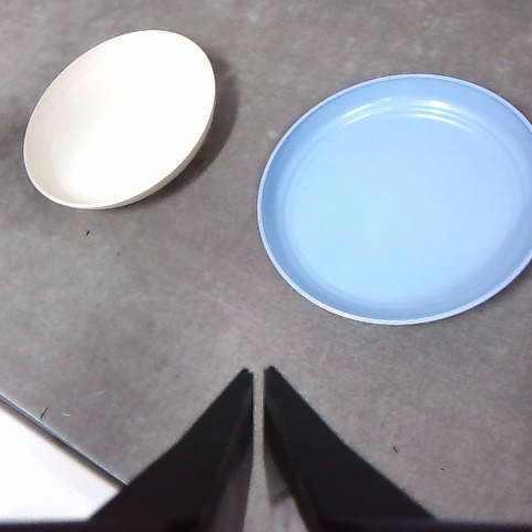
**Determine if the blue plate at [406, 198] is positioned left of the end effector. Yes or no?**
No

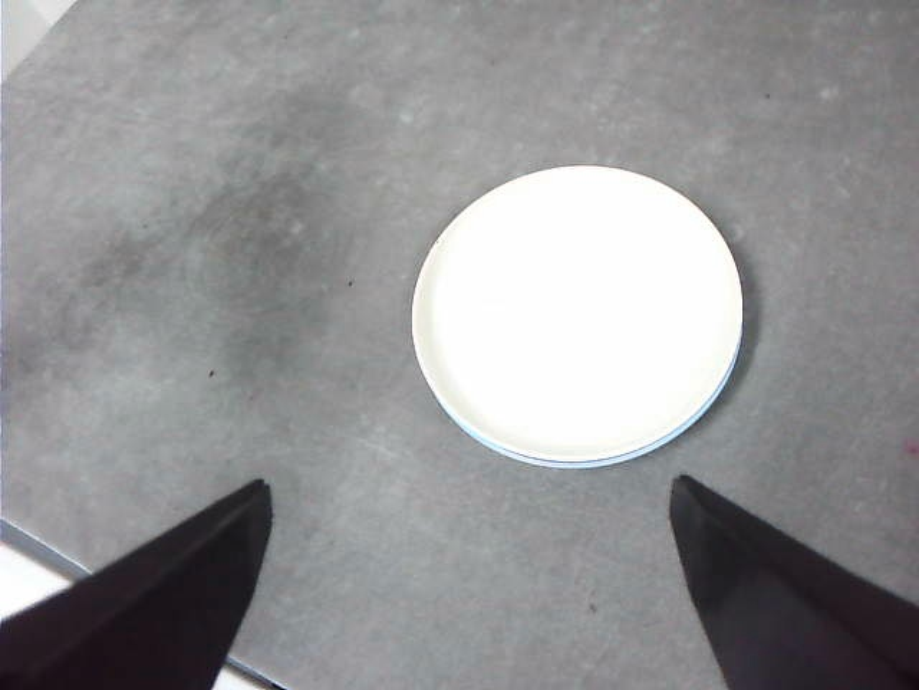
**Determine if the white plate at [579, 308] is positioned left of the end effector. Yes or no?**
No

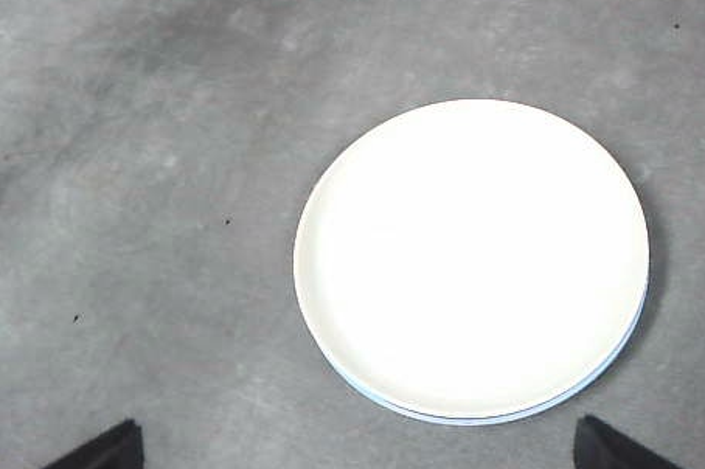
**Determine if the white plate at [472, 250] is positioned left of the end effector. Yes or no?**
No

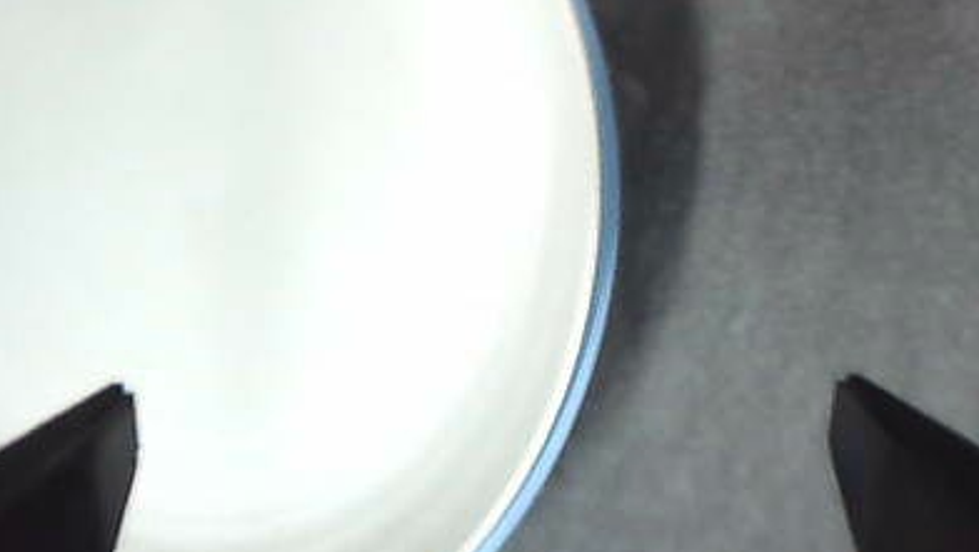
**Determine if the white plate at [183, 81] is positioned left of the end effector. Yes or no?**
Yes

